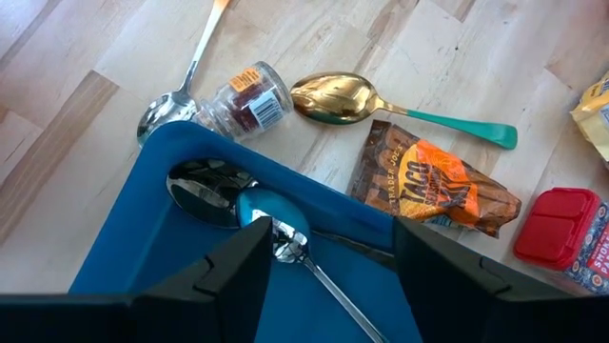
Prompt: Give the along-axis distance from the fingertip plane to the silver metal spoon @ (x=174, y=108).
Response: Around 11.1 cm forward.

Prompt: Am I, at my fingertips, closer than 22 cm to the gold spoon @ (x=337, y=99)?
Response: Yes

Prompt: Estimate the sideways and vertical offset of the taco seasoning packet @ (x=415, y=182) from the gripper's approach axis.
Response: You'd move 7.1 cm right and 3.0 cm down.

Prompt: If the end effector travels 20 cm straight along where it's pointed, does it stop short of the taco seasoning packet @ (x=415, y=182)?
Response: No

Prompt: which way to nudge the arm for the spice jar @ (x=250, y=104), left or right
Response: Left, I think.

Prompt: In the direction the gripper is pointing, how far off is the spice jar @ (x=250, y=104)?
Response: 9.9 cm or so.

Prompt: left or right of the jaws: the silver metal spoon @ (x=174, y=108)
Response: The answer is left.

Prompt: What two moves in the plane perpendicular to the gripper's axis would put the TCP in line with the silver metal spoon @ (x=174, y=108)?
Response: Move 9.9 cm left and 2.7 cm up.

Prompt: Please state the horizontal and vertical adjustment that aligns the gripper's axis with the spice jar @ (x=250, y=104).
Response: Move 4.6 cm left and 3.1 cm up.

